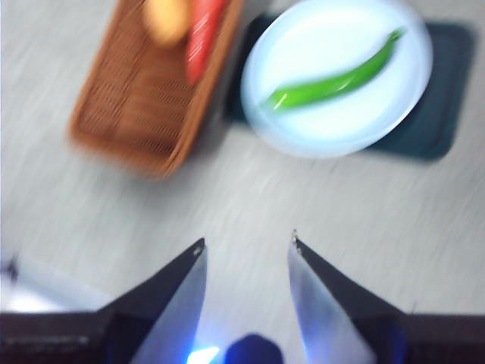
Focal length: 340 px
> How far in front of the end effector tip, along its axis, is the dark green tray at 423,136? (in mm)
247 millimetres.
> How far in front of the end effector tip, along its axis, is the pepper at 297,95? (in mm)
290 millimetres.
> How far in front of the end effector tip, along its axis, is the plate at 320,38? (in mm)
345 millimetres.
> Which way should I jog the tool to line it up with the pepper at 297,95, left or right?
Right.
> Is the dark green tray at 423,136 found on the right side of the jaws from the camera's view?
Yes.
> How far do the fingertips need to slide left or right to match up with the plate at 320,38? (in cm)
Right by 9 centimetres.
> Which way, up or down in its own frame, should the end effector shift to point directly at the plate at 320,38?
Up.
